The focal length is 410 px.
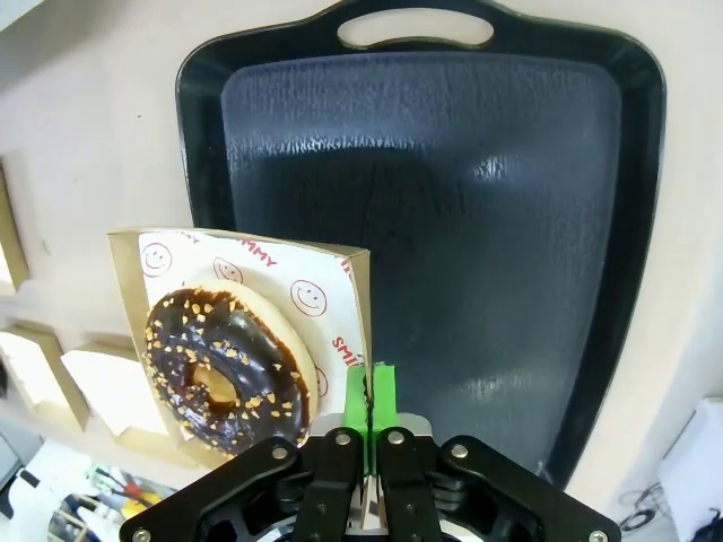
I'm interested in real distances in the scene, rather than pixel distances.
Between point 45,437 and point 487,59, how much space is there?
80.1 cm

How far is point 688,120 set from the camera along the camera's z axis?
0.628 ft

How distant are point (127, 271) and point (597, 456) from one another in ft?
1.34

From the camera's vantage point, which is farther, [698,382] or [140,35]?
[698,382]

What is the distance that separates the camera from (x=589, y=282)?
9.82 inches

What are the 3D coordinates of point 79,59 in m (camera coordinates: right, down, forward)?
(-0.227, -0.177, 0.238)

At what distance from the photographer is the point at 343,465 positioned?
0.10 m

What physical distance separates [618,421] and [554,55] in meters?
0.30

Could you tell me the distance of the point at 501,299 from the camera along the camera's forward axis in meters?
0.27

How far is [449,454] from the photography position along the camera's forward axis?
100mm

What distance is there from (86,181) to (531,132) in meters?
0.34

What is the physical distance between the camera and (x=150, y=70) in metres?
0.24

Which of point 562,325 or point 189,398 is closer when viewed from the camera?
point 189,398

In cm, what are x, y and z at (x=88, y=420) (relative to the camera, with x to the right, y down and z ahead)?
(-36.9, 18.9, 44.4)

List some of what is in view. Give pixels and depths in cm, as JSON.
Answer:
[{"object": "dark chocolate donut", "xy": [226, 367], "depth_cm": 15.9}, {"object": "brown cardboard box", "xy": [243, 262], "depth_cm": 15.8}, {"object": "black tray", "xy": [452, 203], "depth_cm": 24.3}]

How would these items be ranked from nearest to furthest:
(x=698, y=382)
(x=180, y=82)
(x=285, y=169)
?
(x=180, y=82)
(x=285, y=169)
(x=698, y=382)

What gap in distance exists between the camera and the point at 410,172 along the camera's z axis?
0.784 ft

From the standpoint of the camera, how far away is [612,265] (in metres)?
0.24
